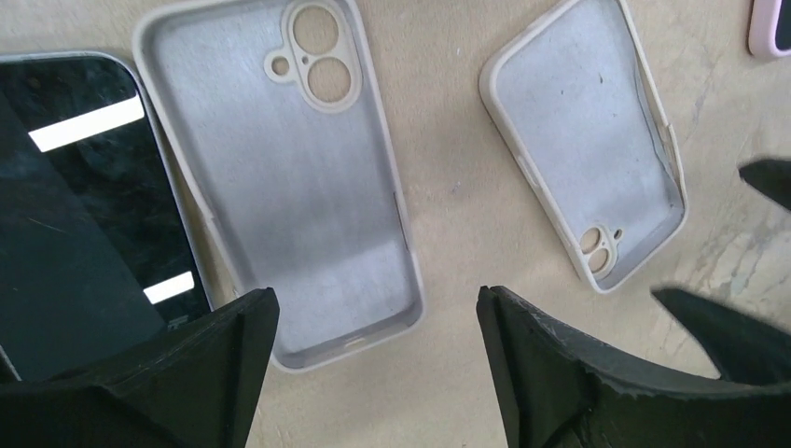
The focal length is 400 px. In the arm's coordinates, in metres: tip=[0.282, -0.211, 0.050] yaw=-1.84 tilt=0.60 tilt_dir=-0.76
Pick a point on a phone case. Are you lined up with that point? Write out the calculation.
Phone case: pixel (569, 95)
Spot straight below the gripper: (358, 259)
Gap right in the image: about 0.104 m
Gap up in the image: about 0.072 m
Image right, in the arm's axes = (cos(yaw), sin(yaw)) = (cos(-1.84), sin(-1.84)) = (-0.266, -0.964)
Image up, in the arm's axes = (-sin(yaw), cos(yaw)) = (0.964, -0.266)
Move = gap right * image right + gap up * image up = 0.104 * (-0.266, -0.964) + 0.072 * (0.964, -0.266) = (0.042, -0.119) m
Target = tip + move = (0.282, -0.211) + (0.042, -0.119) = (0.324, -0.330) m
Length of the move = sqrt(0.042^2 + (-0.119)^2) = 0.126 m
Lined up (within 0.02 m)? 0.126 >= 0.02, so no
